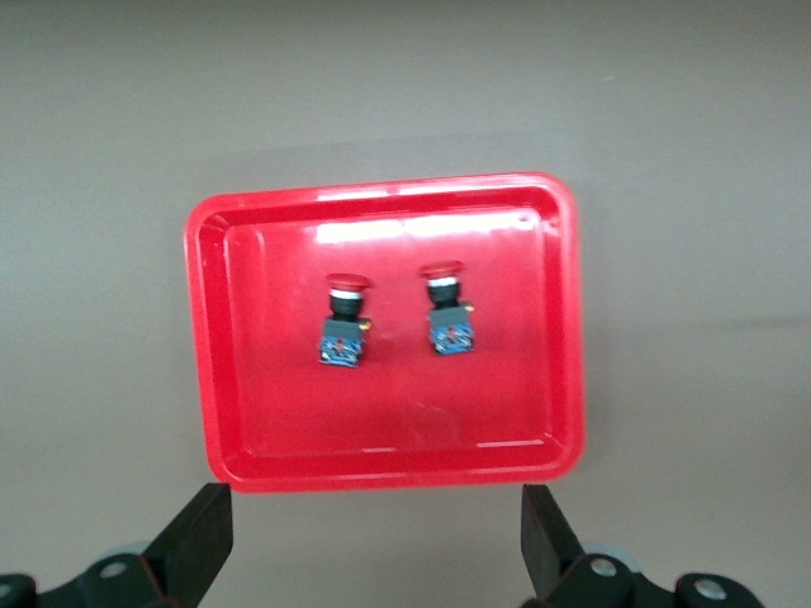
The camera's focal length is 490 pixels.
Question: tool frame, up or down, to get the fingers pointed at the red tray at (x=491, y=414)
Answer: Move down.

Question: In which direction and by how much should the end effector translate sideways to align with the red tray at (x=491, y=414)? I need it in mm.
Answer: Approximately 84 millimetres to the right.

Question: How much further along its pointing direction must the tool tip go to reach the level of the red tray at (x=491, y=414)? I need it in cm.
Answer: Looks like 28.1 centimetres.

